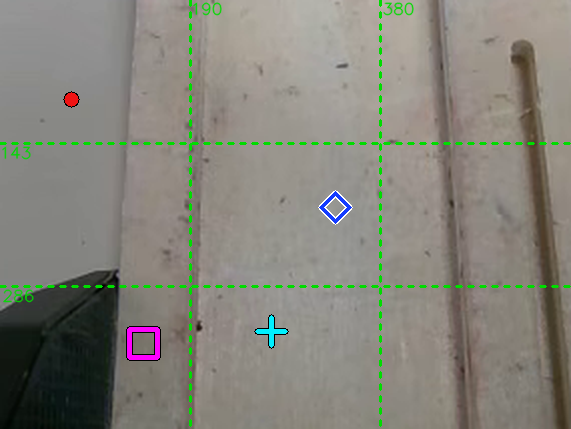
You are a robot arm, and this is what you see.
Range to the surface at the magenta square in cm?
Approximately 10 cm.
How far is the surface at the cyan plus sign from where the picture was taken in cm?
Approximately 10 cm.
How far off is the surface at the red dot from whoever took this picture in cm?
Approximately 11 cm.
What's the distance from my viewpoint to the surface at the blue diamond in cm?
Approximately 10 cm.
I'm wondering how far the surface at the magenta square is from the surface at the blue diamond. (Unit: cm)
Approximately 3 cm.
